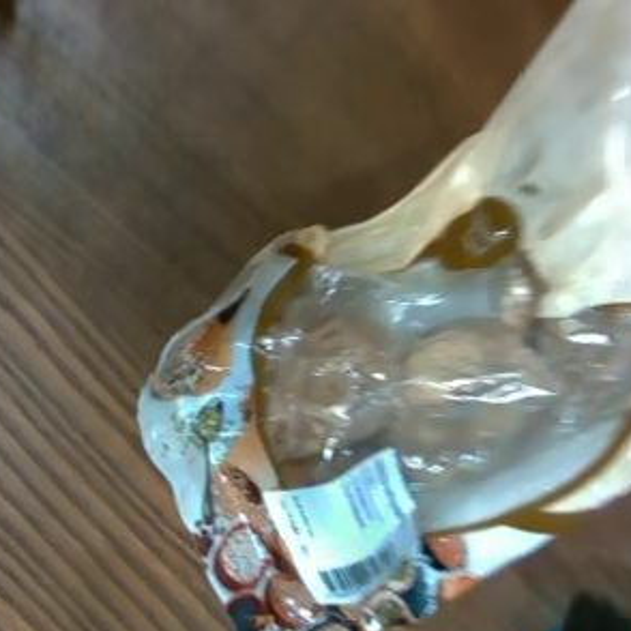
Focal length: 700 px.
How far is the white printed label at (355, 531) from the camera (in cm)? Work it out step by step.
Actual span ≈ 3.7 cm
Edges: (291, 555), (414, 510)
Span in the image = √((414 − 291)² + (555 − 510)²) = 131 px
Distance from the camera = focal length × actual span ÷ span in the image = 700 × 3.7 ÷ 131 = 19.8 cm
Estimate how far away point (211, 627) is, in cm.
22.5
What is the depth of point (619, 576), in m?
0.230
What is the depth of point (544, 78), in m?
0.176
